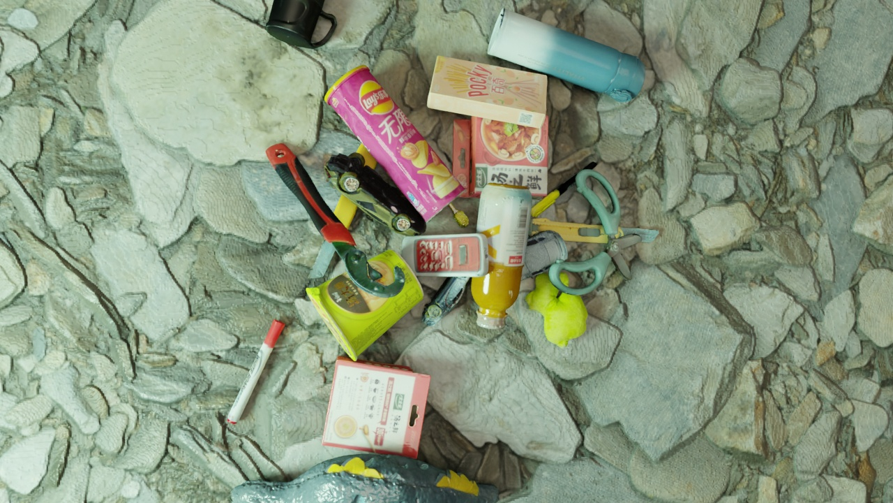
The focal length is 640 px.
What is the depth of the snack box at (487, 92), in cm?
86.7
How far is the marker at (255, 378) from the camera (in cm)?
84.7
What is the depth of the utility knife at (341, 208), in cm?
86.8
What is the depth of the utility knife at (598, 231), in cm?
91.9
